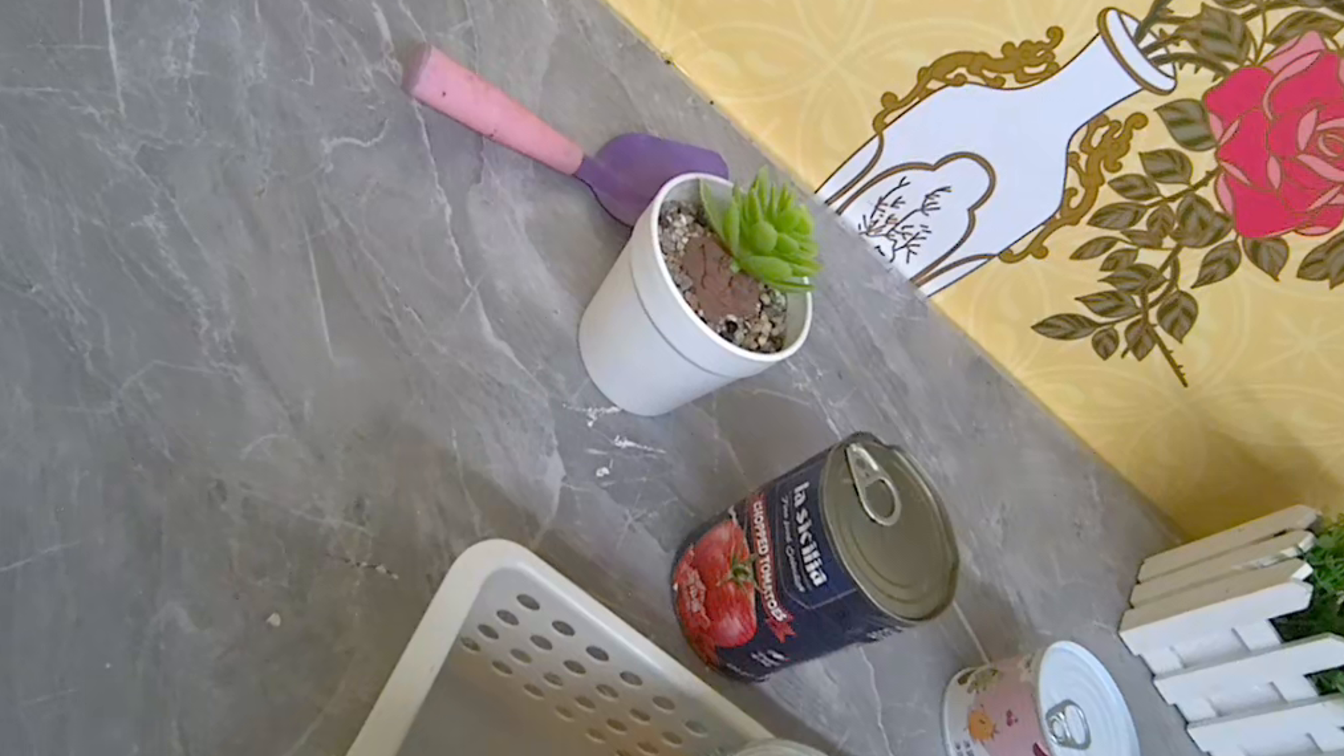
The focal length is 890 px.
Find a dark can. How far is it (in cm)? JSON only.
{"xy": [817, 569], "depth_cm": 34.2}
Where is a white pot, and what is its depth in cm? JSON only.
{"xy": [658, 358], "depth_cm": 40.1}
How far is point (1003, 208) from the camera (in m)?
0.628
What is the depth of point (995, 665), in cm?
47.6
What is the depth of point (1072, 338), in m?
0.675
